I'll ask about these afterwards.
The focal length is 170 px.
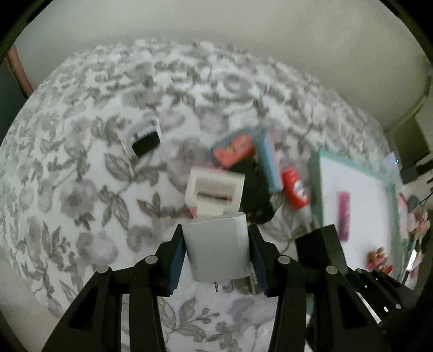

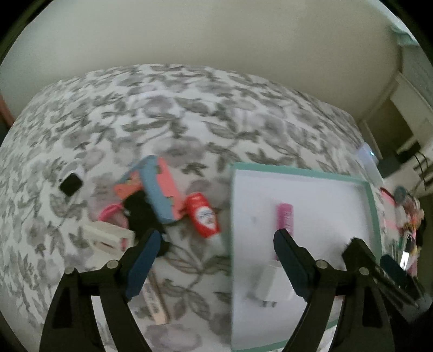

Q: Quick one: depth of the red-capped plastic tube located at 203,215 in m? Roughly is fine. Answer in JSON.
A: {"answer_m": 0.18}
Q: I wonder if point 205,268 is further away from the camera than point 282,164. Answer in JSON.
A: {"answer": false}
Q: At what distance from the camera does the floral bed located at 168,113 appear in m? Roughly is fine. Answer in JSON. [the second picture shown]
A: {"answer_m": 0.26}
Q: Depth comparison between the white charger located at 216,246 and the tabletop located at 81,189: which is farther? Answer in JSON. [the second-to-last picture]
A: {"answer": "tabletop"}
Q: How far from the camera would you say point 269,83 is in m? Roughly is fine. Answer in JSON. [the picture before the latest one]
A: {"answer_m": 0.28}
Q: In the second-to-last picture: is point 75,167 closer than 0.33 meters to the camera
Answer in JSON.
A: {"answer": true}
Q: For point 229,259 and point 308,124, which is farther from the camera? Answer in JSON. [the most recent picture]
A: {"answer": "point 308,124"}
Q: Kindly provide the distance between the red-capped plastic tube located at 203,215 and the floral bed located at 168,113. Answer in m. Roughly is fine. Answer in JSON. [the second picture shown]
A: {"answer_m": 0.19}
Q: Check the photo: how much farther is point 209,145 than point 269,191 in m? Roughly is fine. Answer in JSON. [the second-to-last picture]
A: {"answer_m": 0.04}
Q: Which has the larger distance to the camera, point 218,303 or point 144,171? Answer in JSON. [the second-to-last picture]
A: {"answer": "point 144,171"}
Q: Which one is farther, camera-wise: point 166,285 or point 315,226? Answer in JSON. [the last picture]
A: {"answer": "point 315,226"}
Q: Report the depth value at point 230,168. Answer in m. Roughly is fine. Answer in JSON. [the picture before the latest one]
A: {"answer_m": 0.18}
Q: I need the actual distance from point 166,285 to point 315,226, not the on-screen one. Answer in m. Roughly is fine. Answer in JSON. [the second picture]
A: {"answer_m": 0.21}
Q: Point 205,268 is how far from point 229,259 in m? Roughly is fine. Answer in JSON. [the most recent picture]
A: {"answer_m": 0.03}
